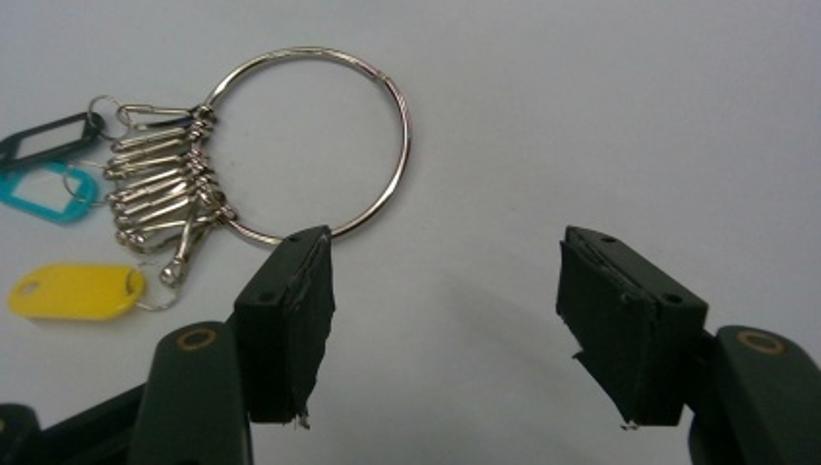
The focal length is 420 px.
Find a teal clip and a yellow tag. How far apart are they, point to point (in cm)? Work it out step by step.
Teal clip: at (35, 192), depth ≈ 16.8 cm
Yellow tag: at (66, 291), depth ≈ 14.9 cm
Gap in the image plane ≈ 4.7 cm
Depth gap = 16.8 - 14.9 = 1.9 cm
Straight-line distance = √(gap in the image plane² + depth gap²) = √(4.7² + 1.9²) = 5.1 cm
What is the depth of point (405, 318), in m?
0.145
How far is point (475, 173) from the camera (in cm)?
16.0
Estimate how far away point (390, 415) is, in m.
0.136
